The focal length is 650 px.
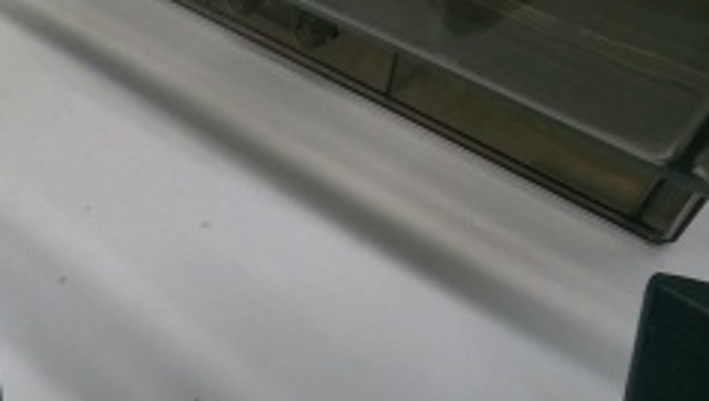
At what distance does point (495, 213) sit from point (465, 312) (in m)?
0.034

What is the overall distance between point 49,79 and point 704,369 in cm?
17.6

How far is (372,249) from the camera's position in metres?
0.155

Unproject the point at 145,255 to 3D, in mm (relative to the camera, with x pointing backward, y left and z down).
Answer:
(-143, 48, 13)

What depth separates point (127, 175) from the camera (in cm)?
16.1

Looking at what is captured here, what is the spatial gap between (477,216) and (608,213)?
0.108 feet

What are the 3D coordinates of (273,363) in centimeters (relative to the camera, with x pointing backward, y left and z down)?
(-12.8, 1.6, 3.3)

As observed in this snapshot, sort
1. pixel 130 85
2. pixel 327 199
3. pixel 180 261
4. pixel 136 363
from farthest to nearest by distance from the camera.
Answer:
pixel 130 85 > pixel 327 199 > pixel 180 261 > pixel 136 363

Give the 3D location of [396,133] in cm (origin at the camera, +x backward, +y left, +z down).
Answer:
(-18.7, -1.1, -1.8)

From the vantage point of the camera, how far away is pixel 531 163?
0.587ft

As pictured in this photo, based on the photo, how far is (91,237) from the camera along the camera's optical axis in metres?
0.144

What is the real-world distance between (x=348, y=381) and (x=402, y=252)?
38 mm

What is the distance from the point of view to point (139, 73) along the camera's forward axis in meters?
0.192

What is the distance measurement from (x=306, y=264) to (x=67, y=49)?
0.364 ft

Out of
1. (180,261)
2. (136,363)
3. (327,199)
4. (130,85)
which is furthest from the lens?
(130,85)

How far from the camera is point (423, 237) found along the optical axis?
16.0 centimetres

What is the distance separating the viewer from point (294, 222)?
0.516 feet

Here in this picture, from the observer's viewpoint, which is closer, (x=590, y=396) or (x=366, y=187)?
(x=590, y=396)

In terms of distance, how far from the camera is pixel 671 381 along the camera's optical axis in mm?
83

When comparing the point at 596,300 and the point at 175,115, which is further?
the point at 175,115

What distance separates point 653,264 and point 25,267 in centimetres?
14.6

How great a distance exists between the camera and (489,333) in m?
0.142
